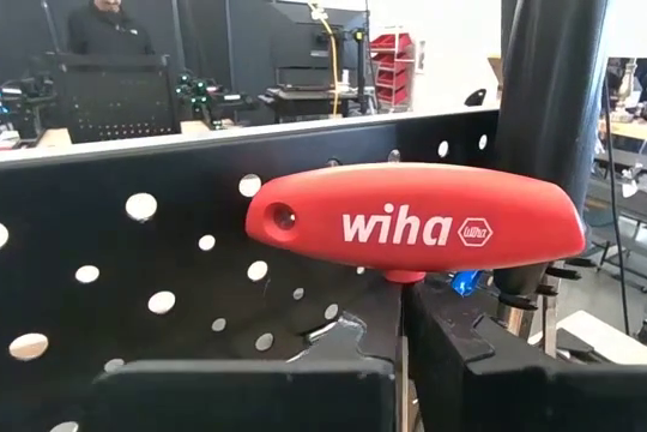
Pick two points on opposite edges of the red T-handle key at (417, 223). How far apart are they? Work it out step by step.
Real size ≈ 7.9 cm
Endpoints: (246, 223), (580, 223)
Size in pixels = 580 - 246 = 334 px
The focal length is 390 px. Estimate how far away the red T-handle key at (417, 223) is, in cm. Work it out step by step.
Distance = focal length × real size / size in pixels = 390 × 7.9 / 334 = 9.2 cm
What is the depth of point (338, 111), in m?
2.79
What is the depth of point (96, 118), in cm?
184.5
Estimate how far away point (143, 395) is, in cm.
3.5
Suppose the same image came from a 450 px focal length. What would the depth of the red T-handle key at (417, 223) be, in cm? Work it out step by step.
Distance = focal length × real size / size in pixels = 450 × 7.9 / 334 = 10.6 cm
